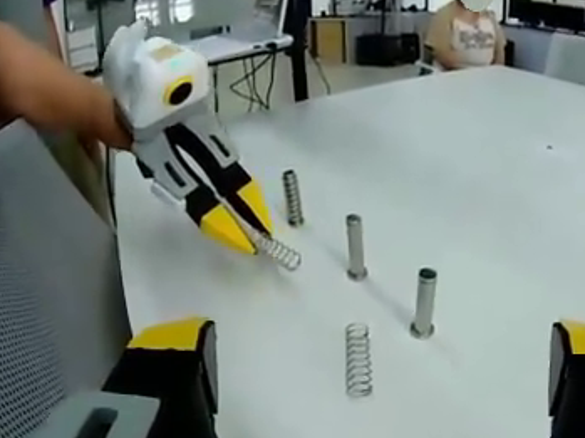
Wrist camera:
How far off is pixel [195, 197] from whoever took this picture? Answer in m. 0.279
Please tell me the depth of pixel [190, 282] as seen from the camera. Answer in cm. 31.2
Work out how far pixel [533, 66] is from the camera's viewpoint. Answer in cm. 351.2
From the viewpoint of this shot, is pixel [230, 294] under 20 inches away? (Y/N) Y
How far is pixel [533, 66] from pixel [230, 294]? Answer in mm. 4924
